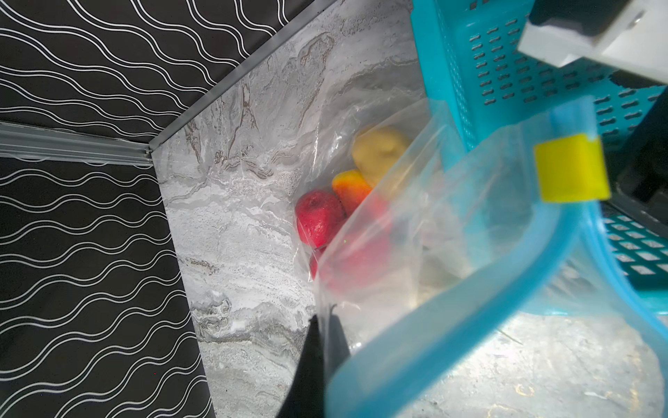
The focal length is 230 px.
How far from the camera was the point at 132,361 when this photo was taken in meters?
0.39

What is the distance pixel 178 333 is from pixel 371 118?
52.1cm

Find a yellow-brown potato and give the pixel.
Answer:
[379, 148]

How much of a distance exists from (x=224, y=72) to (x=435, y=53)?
35.9cm

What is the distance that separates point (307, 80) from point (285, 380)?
0.40 metres

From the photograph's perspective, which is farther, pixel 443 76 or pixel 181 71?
pixel 181 71

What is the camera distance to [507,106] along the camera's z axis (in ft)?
0.74

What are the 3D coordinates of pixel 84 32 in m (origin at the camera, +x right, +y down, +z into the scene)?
(-0.293, -0.182, 0.279)

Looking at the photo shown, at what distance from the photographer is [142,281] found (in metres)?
0.44

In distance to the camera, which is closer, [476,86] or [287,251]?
[476,86]

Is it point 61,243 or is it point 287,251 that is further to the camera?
point 61,243

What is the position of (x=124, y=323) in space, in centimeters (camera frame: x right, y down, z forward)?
(-34.9, 20.5, 39.8)

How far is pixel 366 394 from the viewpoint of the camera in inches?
2.52

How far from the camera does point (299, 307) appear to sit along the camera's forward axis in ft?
1.09

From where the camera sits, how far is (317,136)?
0.31 metres

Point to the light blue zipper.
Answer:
(451, 326)

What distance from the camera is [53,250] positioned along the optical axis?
358 mm

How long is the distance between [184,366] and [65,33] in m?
0.52

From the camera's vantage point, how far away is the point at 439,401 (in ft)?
0.85
